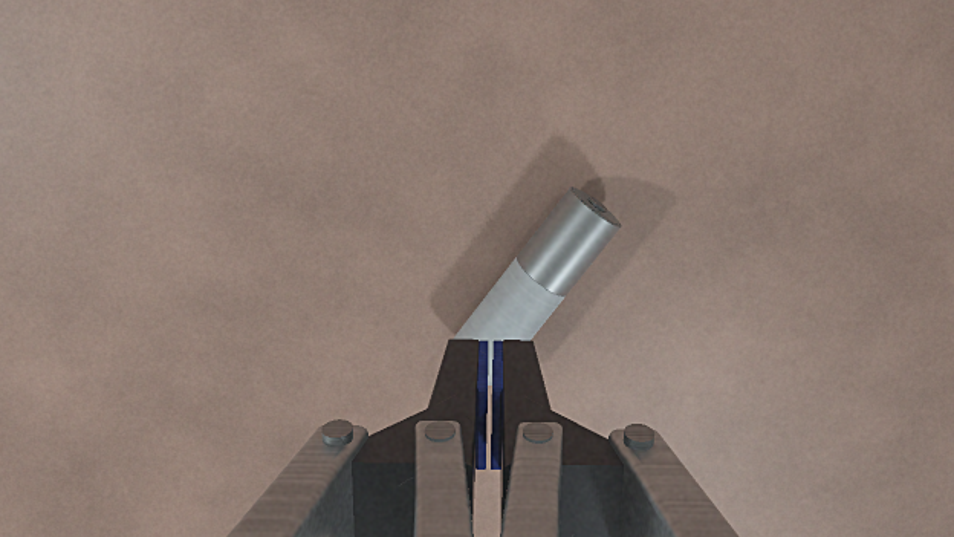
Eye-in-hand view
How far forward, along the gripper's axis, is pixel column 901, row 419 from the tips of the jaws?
0.122 meters
